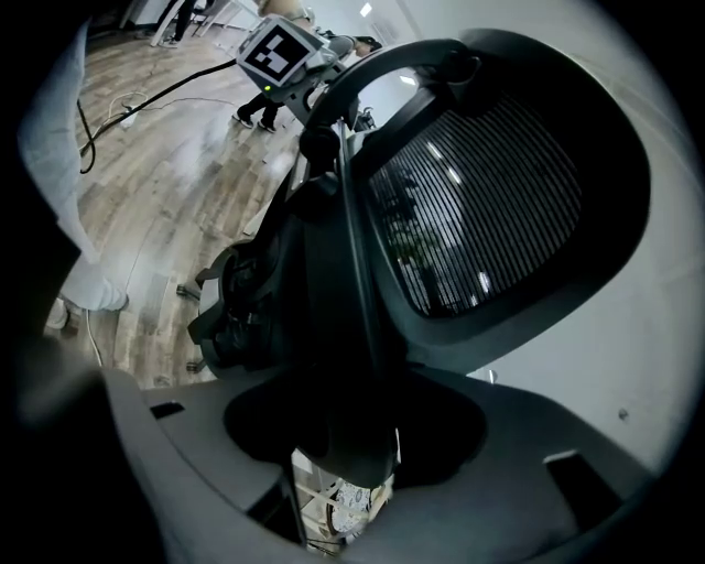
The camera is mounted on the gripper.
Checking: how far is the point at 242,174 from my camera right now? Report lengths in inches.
44.2 inches
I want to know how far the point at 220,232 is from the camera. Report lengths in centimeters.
89.6 centimeters
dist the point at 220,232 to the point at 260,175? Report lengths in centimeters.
76.9 centimeters
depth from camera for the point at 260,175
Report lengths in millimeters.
1290 millimeters
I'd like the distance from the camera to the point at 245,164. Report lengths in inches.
45.4 inches
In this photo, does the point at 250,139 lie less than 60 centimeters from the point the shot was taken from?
no
